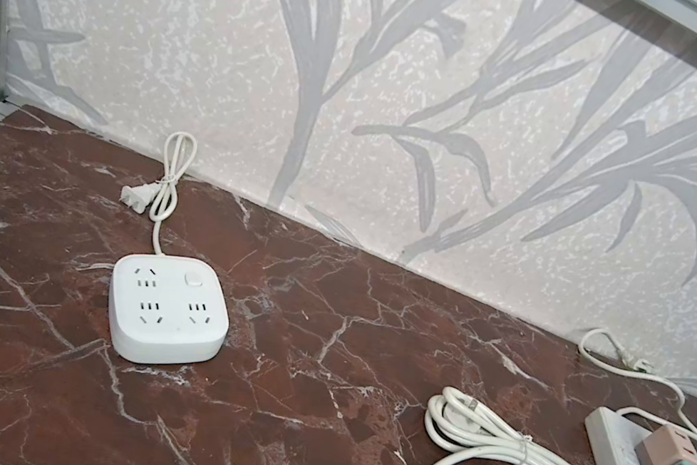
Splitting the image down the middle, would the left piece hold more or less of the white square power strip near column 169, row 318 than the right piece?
More.

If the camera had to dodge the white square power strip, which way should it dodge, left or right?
Right.

